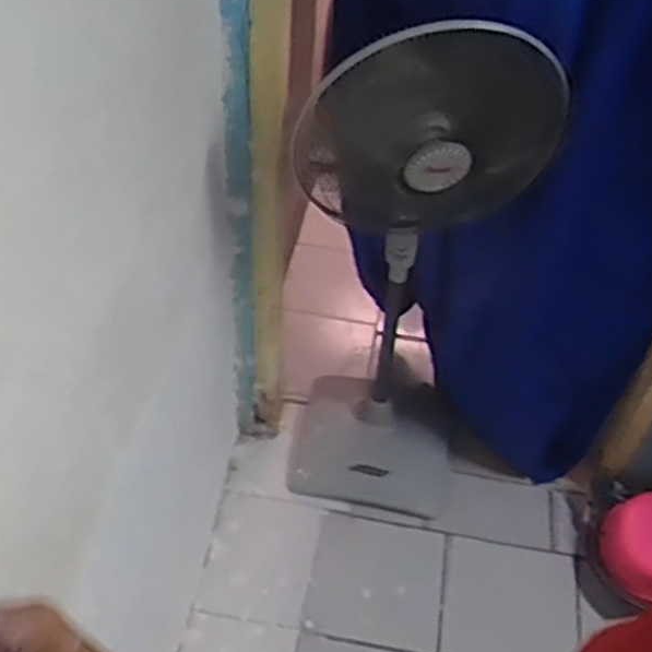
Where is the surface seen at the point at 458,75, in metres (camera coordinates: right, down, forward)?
(0.206, -0.390, 1.283)

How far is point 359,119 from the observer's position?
1.40 m

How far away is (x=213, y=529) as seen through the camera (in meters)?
1.97

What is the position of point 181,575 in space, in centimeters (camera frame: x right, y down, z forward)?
(-33.2, 57.4, 188.5)

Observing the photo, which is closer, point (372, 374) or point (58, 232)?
point (58, 232)

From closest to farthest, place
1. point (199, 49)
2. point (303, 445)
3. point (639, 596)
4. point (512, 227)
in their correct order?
point (199, 49) < point (512, 227) < point (639, 596) < point (303, 445)

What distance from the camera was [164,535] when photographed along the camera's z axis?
6.221ft

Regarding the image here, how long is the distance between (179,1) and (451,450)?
4.370ft

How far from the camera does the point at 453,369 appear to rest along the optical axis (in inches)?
83.54

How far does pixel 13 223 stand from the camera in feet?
5.53

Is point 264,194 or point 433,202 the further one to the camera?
point 264,194

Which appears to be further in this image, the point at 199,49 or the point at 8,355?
the point at 8,355

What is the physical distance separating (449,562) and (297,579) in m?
0.37

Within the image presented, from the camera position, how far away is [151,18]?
1459 mm

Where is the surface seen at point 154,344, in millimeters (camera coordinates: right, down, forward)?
(-381, 41, 1815)

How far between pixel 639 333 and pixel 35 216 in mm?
1291

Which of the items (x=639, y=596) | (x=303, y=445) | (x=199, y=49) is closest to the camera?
(x=199, y=49)

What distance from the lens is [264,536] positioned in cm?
198.3

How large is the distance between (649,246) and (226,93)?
845 millimetres

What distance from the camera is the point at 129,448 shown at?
1854 mm

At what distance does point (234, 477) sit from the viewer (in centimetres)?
213.6

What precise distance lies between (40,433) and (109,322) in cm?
28.1

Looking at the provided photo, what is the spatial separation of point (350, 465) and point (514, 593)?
0.49 meters
